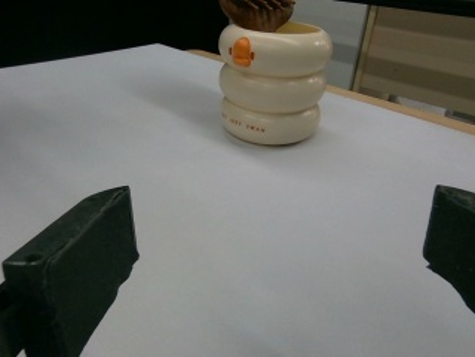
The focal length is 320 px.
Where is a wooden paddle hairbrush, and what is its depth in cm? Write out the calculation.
Position in the image: (260, 15)
Endpoints: (227, 16), (290, 16)
Size in pixels = 290 - 227 = 63 px
Physical size ~ 5.9 cm
Depth = focal length * physical size / size in pixels = 320 * 5.9 / 63 = 30.0 cm
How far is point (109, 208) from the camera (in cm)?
7.9
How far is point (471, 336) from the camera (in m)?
0.158
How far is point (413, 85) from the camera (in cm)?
132.6
